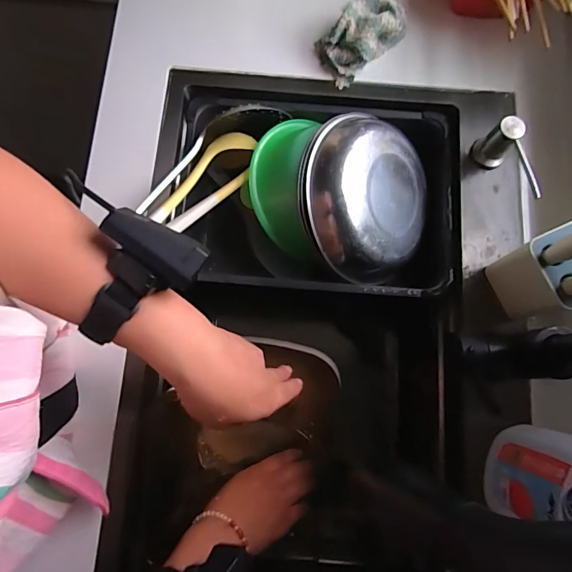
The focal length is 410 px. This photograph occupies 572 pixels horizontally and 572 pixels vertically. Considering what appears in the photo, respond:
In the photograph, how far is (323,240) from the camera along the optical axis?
0.502 meters

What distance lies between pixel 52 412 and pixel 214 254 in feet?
1.100

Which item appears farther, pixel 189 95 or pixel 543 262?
pixel 189 95

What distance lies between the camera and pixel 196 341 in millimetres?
307

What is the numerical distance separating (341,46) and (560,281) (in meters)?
0.377

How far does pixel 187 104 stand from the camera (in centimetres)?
54.2

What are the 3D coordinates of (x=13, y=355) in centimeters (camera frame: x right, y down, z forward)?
(-16.5, 4.2, 25.0)

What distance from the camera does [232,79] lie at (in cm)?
54.1

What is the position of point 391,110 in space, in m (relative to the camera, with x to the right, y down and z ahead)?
(0.139, -0.232, 0.544)

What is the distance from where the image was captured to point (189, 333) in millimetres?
305

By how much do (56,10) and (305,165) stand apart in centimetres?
53.3

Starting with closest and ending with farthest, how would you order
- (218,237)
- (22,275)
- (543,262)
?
(22,275) < (543,262) < (218,237)

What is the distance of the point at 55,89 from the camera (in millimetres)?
735

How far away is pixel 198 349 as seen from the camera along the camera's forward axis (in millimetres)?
306

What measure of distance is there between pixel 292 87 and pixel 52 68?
464 millimetres

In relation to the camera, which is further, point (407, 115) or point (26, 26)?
point (26, 26)

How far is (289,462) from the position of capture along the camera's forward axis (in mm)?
526

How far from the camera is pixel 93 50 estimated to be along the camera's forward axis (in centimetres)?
69.9

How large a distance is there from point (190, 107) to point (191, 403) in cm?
39.8

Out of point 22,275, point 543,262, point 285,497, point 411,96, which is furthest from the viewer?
point 411,96

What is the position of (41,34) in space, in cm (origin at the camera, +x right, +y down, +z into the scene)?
(-40.8, -41.9, 68.6)

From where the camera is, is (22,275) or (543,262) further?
(543,262)

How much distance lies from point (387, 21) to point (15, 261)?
48.8 centimetres
